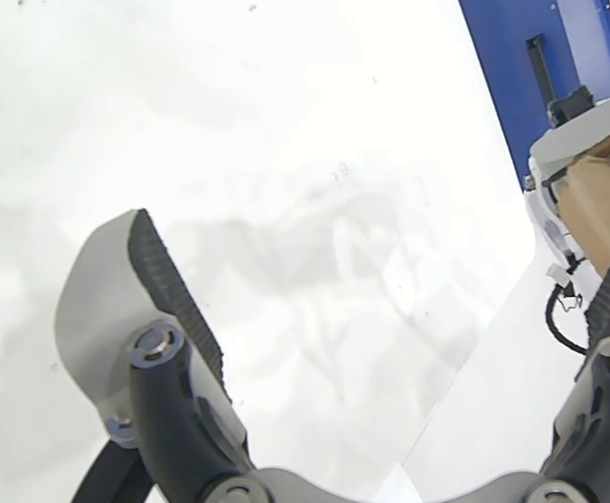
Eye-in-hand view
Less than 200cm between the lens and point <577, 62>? Yep
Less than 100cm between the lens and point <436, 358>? Yep
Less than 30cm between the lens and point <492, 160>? Nope
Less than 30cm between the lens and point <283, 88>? Nope
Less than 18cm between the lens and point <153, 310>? Yep
